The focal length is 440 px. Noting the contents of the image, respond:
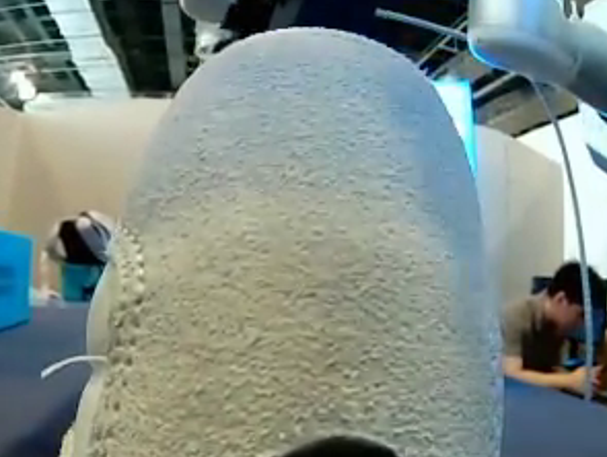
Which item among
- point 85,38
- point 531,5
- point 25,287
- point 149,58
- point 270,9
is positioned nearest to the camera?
point 270,9

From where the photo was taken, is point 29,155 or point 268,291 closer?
point 268,291

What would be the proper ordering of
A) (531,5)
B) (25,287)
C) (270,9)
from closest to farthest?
(270,9) < (531,5) < (25,287)

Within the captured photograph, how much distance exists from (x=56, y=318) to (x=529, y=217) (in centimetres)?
272.3

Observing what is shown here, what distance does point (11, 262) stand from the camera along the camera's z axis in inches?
20.50

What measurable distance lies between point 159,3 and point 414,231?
591.2 cm

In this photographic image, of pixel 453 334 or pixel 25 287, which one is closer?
pixel 453 334

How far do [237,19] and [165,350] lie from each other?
0.497 feet

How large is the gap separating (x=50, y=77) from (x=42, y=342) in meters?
6.319

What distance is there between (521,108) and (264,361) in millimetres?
5028

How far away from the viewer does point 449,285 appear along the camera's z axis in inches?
2.57

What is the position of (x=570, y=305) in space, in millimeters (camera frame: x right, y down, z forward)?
(1093, 259, 1508)

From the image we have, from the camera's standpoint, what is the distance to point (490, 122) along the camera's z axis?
4.673 m

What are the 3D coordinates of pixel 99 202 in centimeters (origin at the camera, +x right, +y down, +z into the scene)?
(-115.8, -17.9, 231.4)

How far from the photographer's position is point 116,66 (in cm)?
526.4

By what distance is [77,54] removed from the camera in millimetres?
4995

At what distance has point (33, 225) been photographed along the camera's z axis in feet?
7.418

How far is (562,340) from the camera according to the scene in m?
1.576

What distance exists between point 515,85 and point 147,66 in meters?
4.726

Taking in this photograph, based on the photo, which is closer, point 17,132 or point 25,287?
point 25,287

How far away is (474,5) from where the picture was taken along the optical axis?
0.456 m

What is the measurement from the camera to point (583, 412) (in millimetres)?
309

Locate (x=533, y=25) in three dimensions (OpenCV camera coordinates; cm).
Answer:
(26.8, -24.3, 41.4)
